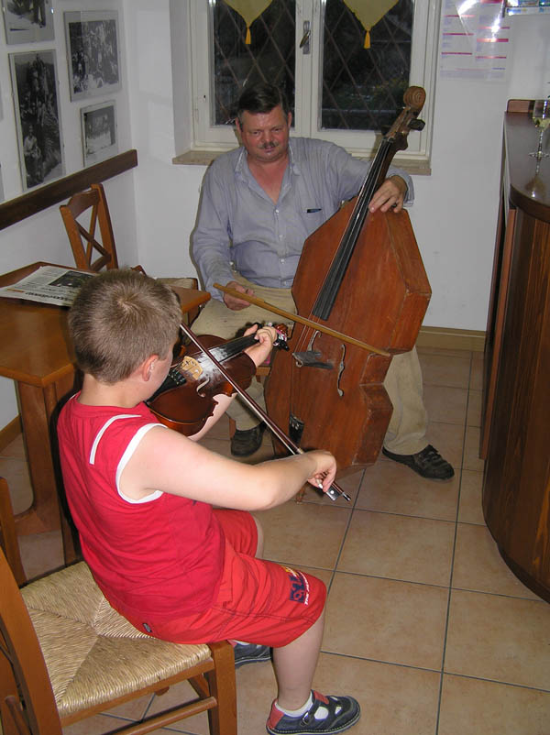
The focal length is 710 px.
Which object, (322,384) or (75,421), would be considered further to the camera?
(322,384)

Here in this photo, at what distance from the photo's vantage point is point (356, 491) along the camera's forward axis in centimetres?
251

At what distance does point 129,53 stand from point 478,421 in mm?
2344

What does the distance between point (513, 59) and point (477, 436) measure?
166 centimetres

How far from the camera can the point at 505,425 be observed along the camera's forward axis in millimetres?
1984

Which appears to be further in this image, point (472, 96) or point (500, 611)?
point (472, 96)

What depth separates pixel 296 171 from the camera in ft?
8.37

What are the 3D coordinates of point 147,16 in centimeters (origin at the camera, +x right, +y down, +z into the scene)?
(-60, -164, 332)

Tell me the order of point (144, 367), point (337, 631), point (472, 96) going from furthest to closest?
point (472, 96) → point (337, 631) → point (144, 367)

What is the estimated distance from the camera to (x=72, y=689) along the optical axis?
1206 millimetres

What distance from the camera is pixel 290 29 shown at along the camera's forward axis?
11.3 ft

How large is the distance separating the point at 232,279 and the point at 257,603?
1380 millimetres

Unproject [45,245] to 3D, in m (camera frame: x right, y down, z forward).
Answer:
(-0.93, -0.49, 2.88)

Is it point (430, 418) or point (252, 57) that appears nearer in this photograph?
point (430, 418)

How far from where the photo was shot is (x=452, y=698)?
170 centimetres

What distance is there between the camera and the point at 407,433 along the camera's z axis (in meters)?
2.55

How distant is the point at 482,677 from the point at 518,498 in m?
0.47

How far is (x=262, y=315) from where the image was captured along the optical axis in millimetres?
2605

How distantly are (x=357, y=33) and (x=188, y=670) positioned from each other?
10.00 ft

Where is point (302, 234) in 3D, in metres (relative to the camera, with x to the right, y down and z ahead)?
(0.10, -0.48, 2.59)

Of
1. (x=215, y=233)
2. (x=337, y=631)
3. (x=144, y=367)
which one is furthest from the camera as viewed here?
(x=215, y=233)

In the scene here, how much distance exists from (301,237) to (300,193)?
16 centimetres

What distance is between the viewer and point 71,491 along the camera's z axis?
1243 millimetres
